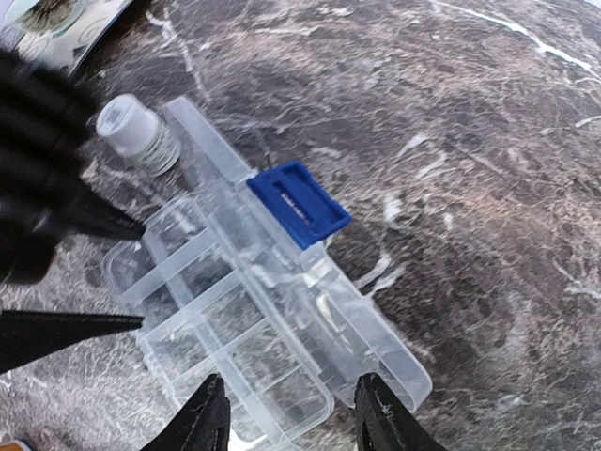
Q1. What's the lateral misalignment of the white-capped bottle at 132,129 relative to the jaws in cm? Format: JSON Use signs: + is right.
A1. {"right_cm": -8.1}

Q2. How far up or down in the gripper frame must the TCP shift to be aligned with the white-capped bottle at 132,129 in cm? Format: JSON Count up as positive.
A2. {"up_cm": 6.9}

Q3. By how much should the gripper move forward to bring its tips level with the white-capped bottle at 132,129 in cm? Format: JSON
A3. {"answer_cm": 8.8}

